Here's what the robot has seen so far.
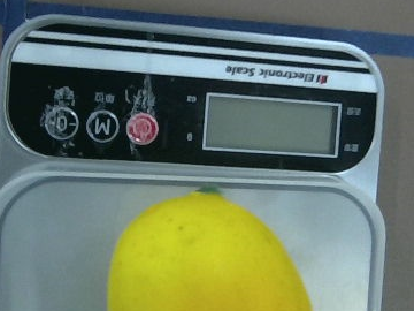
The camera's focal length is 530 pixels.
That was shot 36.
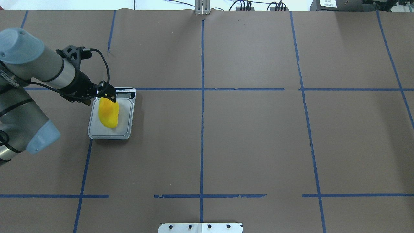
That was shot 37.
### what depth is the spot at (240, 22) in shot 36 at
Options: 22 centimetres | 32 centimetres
22 centimetres

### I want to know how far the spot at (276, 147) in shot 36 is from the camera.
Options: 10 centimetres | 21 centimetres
21 centimetres

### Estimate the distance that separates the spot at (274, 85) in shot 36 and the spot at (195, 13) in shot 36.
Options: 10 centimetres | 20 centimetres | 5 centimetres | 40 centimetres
5 centimetres

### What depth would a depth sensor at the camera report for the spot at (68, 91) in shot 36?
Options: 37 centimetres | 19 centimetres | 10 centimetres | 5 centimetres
19 centimetres

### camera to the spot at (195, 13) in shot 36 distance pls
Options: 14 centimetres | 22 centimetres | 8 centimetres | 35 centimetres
22 centimetres

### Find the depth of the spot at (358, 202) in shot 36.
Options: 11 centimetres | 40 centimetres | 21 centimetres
21 centimetres

